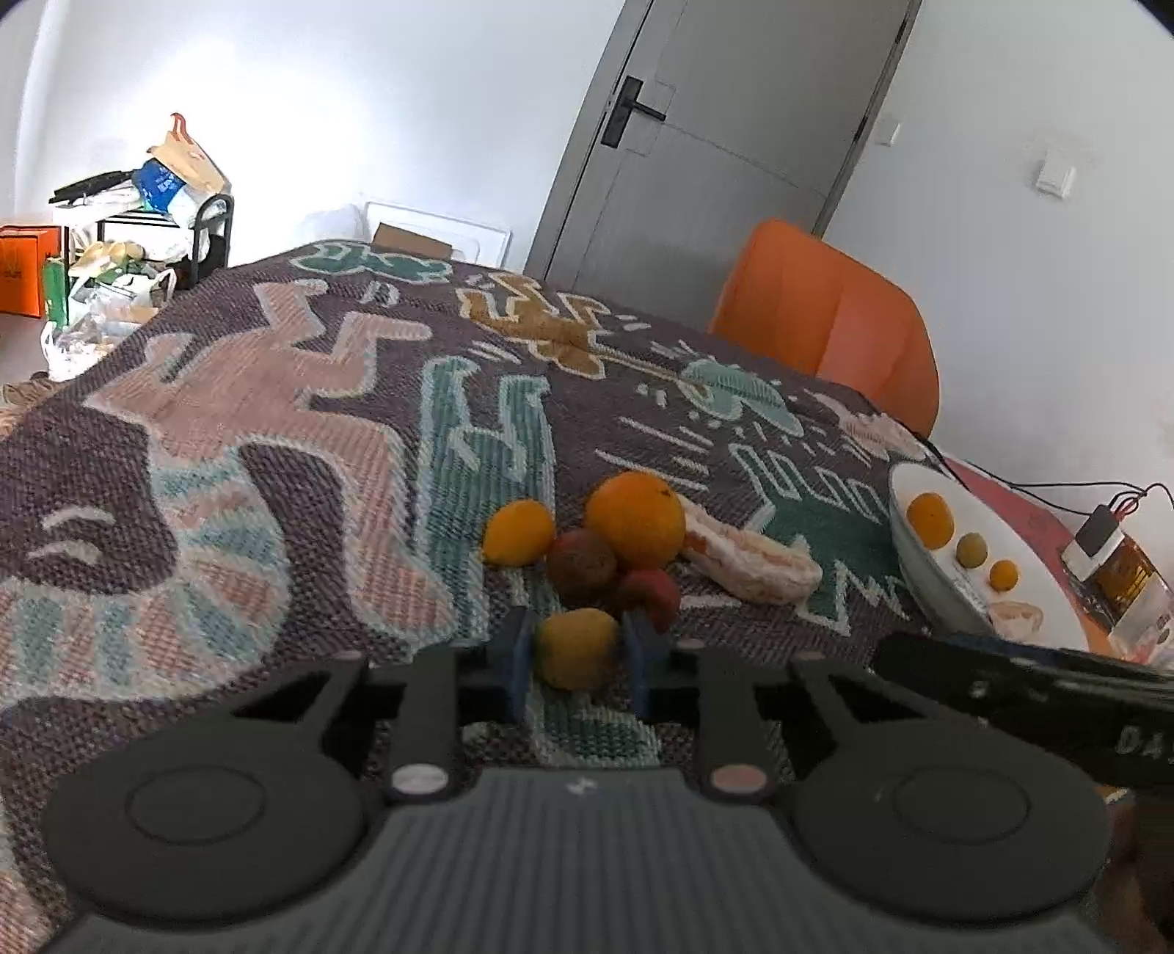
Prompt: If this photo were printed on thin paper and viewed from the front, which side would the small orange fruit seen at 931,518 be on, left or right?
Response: right

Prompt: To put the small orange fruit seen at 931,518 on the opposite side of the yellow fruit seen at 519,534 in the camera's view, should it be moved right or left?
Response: left

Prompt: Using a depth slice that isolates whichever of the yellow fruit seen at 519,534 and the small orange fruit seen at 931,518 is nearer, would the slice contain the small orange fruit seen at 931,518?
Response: no

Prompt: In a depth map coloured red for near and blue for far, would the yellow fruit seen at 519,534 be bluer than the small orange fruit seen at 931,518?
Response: no

